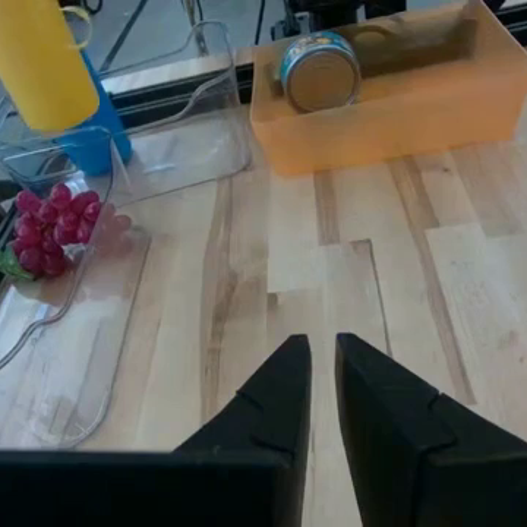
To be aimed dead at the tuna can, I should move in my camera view up.
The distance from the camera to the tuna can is 0.48 m.
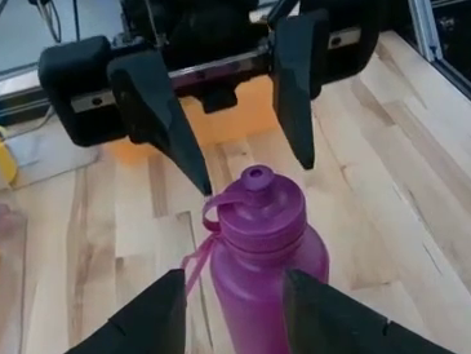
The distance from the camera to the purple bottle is 0.21 m.
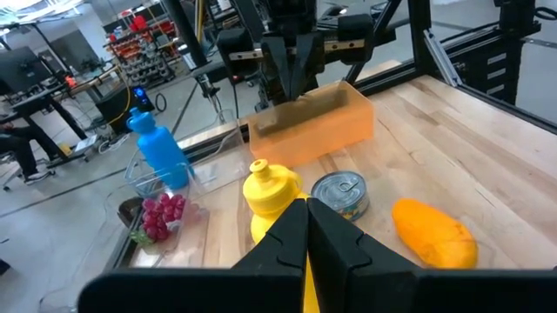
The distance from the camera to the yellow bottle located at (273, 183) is 0.24 m.
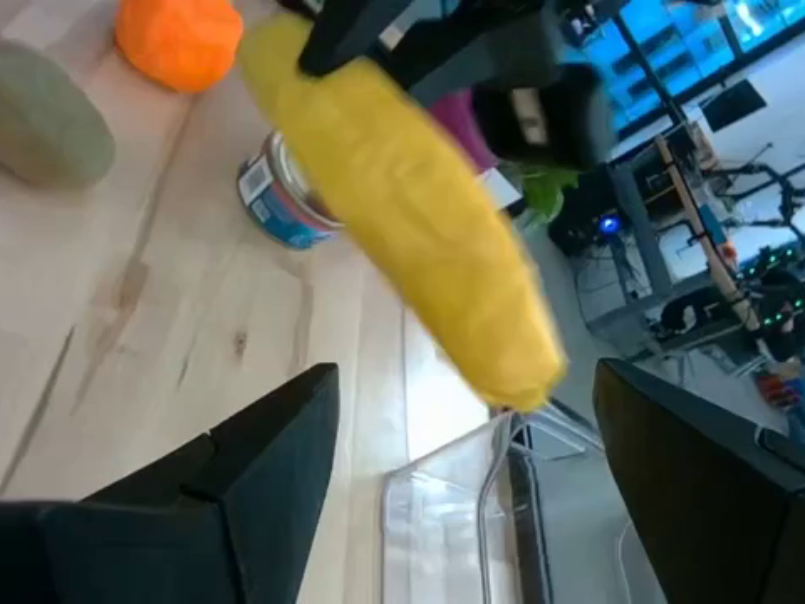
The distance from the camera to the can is 0.36 m.
